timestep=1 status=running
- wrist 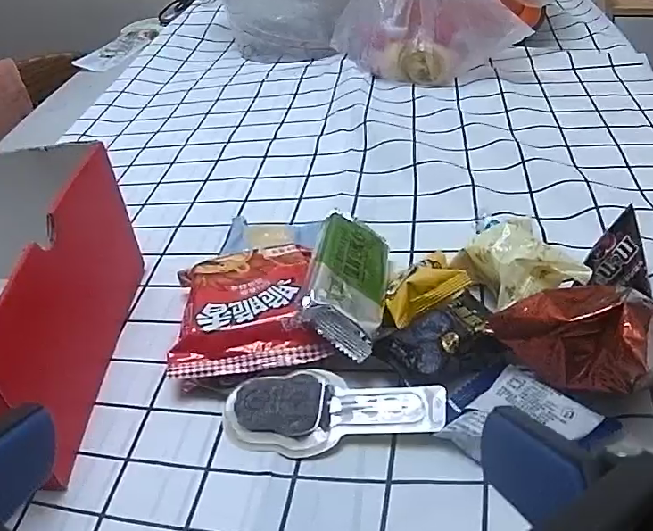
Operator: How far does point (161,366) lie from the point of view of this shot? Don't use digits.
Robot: Forty centimetres
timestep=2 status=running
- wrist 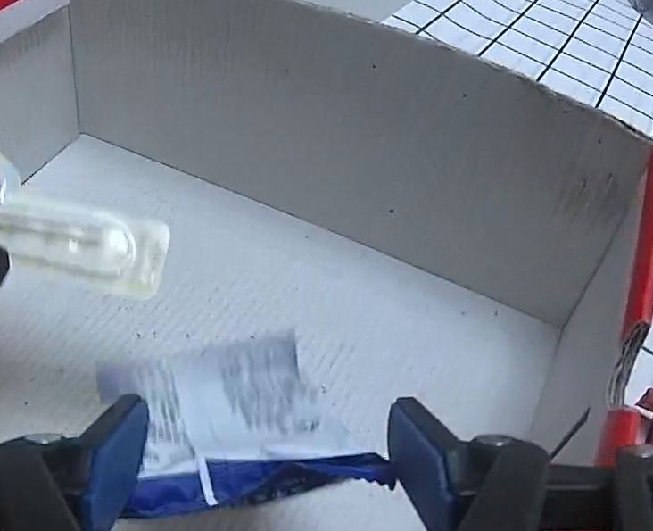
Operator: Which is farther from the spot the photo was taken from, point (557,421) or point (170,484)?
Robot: Point (557,421)
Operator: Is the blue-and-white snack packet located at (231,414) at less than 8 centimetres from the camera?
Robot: No
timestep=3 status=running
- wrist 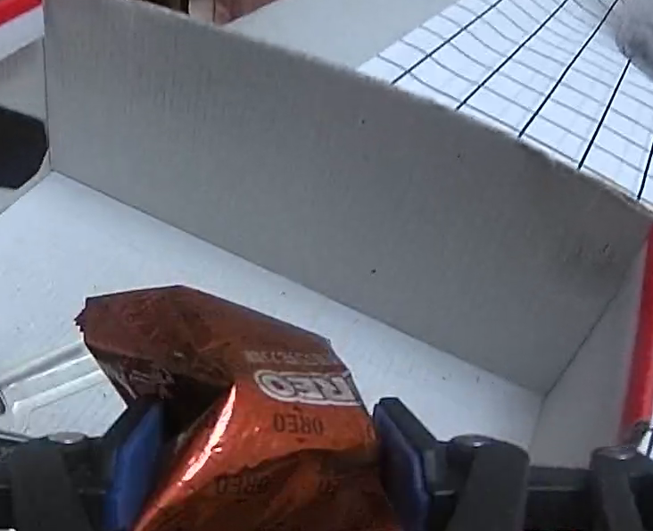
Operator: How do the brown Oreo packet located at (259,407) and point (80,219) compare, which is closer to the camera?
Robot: The brown Oreo packet located at (259,407)
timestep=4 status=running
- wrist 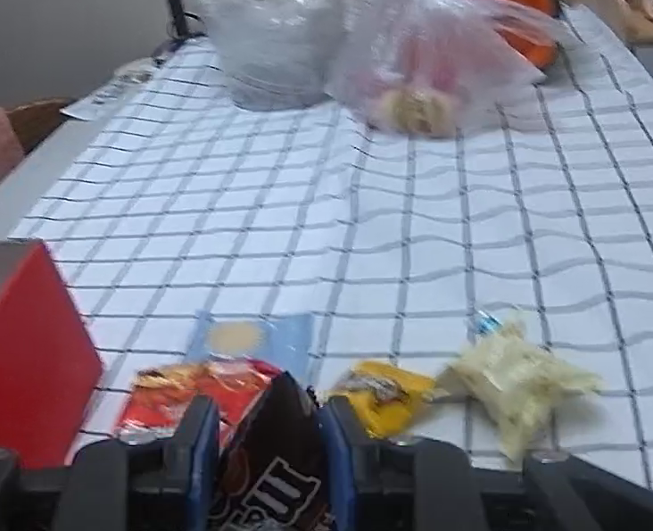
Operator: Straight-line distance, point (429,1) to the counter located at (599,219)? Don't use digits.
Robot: Twenty-six centimetres
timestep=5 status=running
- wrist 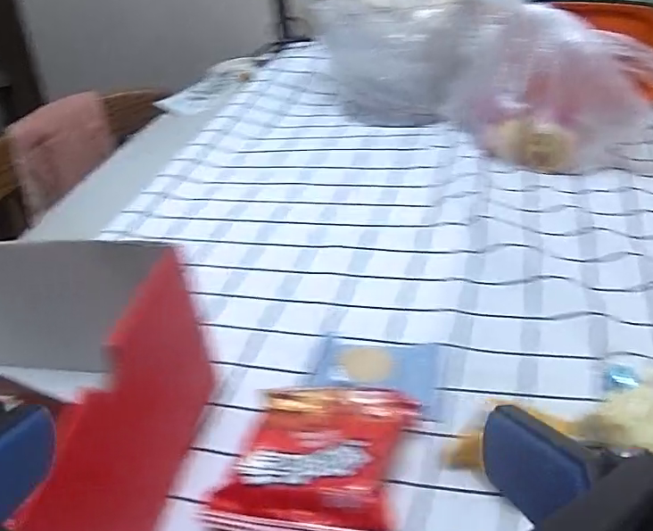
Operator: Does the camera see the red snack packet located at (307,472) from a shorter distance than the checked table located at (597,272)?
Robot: Yes
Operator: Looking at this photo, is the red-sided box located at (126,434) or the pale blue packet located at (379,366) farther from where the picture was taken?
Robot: The pale blue packet
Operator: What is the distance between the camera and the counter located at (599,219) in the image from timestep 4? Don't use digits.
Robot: Forty-eight centimetres
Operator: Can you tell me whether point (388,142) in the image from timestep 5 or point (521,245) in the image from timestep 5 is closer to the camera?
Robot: Point (521,245) in the image from timestep 5
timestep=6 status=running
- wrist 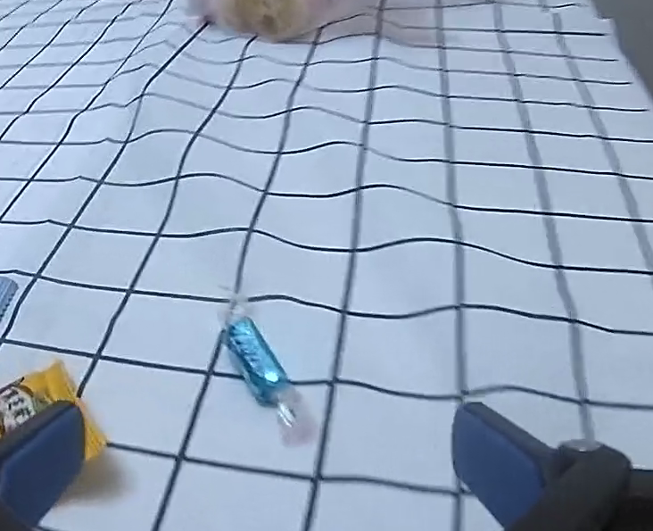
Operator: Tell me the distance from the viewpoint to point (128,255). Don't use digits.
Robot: Thirty centimetres
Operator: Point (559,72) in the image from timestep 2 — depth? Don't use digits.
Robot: Forty-seven centimetres
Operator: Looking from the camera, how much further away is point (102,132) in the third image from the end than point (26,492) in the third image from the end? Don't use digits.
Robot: Seventy-two centimetres
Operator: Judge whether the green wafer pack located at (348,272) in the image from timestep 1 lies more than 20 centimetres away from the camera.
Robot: Yes
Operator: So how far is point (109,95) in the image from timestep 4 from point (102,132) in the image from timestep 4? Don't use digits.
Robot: Nineteen centimetres
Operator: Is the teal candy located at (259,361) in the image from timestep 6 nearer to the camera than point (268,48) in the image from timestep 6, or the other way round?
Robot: The teal candy located at (259,361) in the image from timestep 6
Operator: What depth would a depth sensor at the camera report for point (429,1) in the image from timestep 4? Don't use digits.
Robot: Fifty-nine centimetres
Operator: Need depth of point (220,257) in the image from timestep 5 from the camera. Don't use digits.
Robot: Fifty-eight centimetres
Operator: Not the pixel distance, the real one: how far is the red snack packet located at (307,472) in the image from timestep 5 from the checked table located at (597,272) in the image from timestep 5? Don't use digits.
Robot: Twenty-eight centimetres
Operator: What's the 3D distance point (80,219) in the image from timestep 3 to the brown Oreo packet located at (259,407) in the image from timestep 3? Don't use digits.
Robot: Twenty-three centimetres
